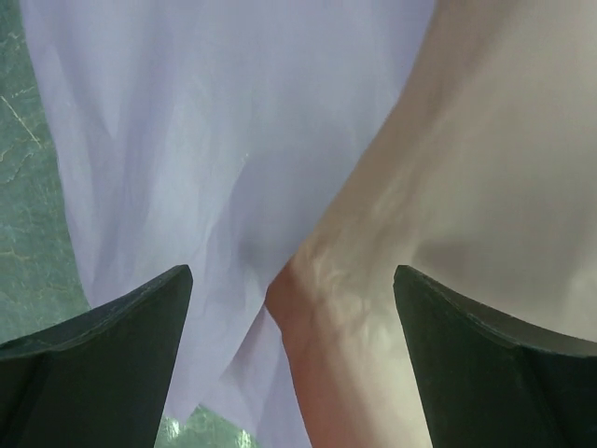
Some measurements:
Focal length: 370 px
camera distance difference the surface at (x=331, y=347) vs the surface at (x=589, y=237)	5.2 cm.
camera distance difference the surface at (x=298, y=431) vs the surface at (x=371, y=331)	5.0 cm.
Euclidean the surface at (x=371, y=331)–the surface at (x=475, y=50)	13.0 cm.
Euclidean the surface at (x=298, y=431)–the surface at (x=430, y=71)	21.5 cm.
